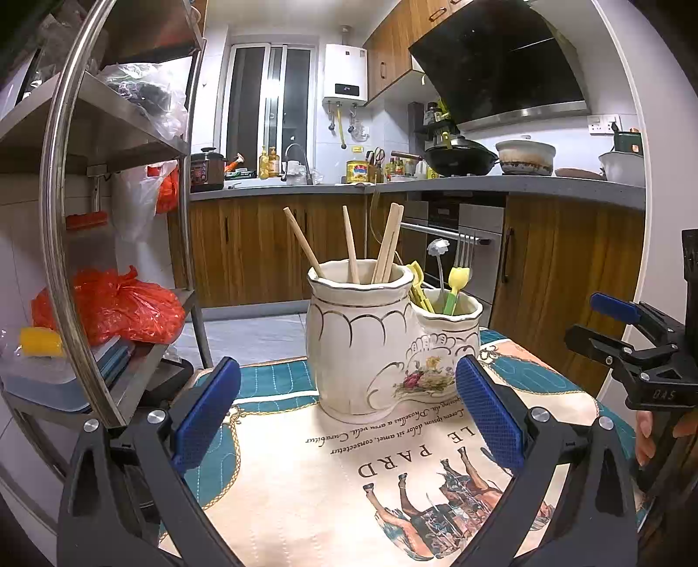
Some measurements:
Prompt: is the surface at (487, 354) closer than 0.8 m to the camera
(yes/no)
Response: yes

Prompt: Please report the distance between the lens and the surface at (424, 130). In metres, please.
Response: It's about 1.62 m away.

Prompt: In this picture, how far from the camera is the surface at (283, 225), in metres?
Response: The camera is 1.48 m from the surface at (283, 225).

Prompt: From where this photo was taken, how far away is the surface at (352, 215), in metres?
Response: That's 1.58 m.

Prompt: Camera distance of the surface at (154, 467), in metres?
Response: It's roughly 0.04 m from the lens.

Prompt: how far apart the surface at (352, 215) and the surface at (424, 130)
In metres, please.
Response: About 0.86 m, straight-line.

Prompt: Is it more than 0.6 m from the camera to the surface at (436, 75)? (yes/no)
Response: yes

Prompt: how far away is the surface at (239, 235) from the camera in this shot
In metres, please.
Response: About 1.43 m from the camera.

